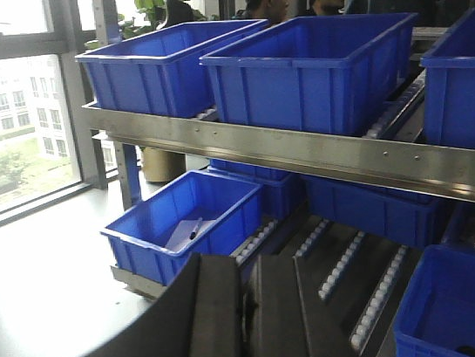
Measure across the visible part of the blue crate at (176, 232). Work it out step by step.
True size ~ 58.4 cm
Edge pixels: (121, 268), (254, 183)
Size in pixels = sqrt((254 - 121)**2 + (268 - 183)**2) = 158 px
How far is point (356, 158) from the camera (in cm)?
85.5
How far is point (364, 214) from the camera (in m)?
1.517
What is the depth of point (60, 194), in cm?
283.5
